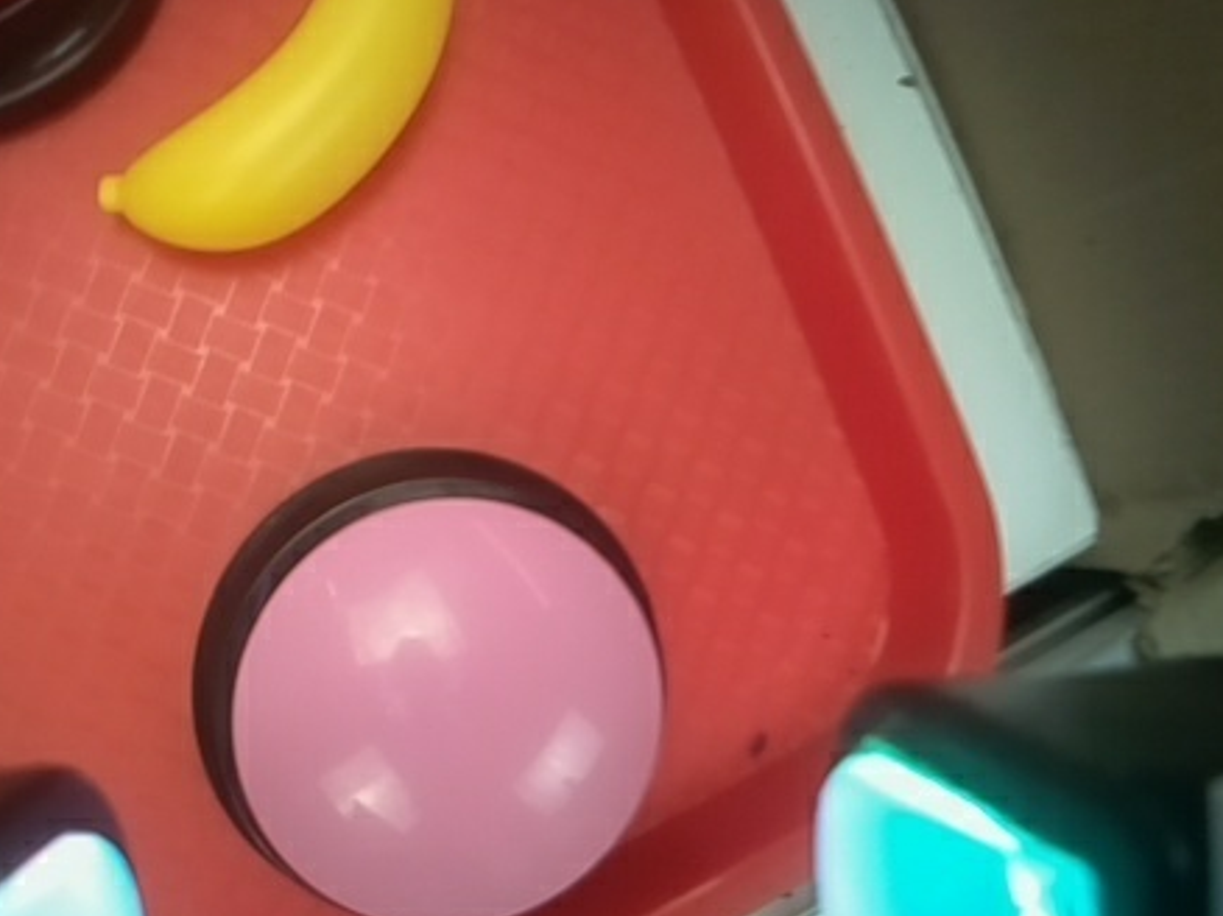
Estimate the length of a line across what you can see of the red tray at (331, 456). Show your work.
True size ≈ 21.1 cm
Opposite edges: (3, 140), (783, 892)
Size in the image = √((783 - 3)² + (892 - 140)²) = 1083 px
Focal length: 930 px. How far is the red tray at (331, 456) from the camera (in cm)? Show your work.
Depth = focal length × true size / size in the image = 930 × 21.1 / 1083 = 18.1 cm
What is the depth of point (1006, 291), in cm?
21.6
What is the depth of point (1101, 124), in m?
0.181
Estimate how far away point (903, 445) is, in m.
0.191
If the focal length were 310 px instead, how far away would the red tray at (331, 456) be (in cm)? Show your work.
Depth = focal length × true size / size in the image = 310 × 21.1 / 1083 = 6.0 cm
